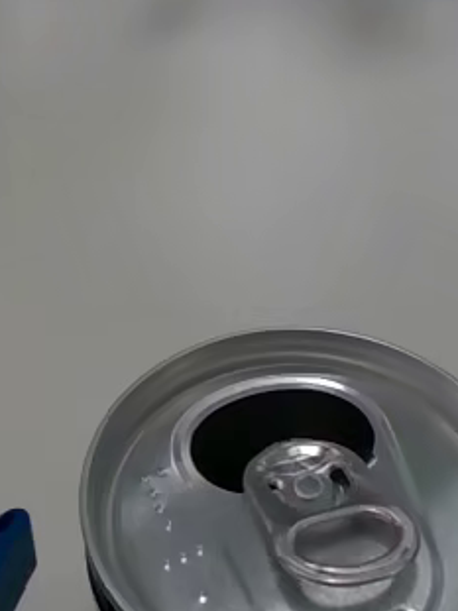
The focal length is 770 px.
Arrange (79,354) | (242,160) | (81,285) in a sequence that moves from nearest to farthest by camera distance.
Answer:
1. (79,354)
2. (81,285)
3. (242,160)

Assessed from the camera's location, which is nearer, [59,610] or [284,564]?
[284,564]

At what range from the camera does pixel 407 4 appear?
1.824 feet

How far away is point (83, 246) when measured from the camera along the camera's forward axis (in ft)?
1.024

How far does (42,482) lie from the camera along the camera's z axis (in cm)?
21.9

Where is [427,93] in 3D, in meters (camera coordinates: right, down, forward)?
(0.113, -0.120, 0.434)

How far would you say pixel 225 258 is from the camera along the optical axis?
0.306 m

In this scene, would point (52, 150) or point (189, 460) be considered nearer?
point (189, 460)

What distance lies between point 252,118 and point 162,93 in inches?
2.28

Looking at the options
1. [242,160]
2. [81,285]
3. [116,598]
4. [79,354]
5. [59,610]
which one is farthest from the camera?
[242,160]

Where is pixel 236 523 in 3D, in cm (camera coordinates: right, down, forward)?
(0.1, 2.5, 8.8)

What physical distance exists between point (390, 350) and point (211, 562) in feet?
0.134

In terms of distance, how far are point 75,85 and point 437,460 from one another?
388mm

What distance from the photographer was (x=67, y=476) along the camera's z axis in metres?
0.221

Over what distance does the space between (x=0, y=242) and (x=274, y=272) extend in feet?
0.363

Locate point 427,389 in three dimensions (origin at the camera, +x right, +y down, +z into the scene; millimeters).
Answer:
(27, 11, 103)

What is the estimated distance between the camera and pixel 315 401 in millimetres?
103

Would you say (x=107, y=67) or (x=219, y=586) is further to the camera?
(x=107, y=67)

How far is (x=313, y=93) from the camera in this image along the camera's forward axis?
17.00 inches

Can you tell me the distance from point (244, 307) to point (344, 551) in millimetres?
199

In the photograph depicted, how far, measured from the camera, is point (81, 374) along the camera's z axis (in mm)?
254

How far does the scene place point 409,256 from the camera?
1.007ft

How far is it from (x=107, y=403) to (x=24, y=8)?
0.392 m
